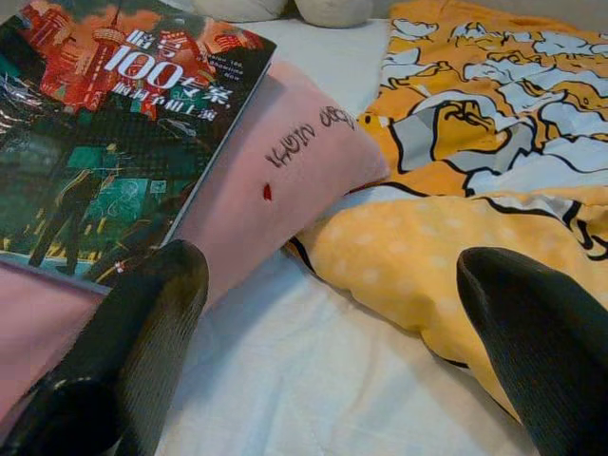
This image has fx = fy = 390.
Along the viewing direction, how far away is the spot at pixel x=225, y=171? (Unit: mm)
227 mm
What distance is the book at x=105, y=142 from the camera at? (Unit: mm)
202 mm
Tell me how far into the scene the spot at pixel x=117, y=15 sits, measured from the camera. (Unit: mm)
250 mm
